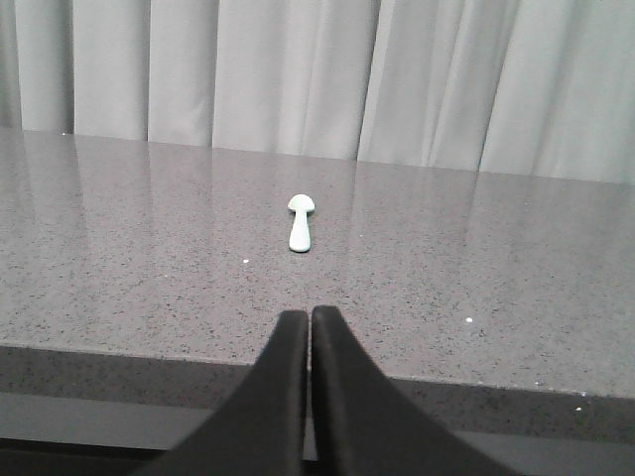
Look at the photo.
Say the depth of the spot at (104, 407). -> Its depth is about 34.1cm.
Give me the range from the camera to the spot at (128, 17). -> The depth is 85.1cm.
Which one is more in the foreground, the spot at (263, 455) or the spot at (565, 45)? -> The spot at (263, 455), I think.
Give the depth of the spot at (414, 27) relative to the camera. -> The spot at (414, 27) sits about 85.1cm away.
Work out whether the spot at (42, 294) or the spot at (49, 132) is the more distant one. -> The spot at (49, 132) lies farther out.
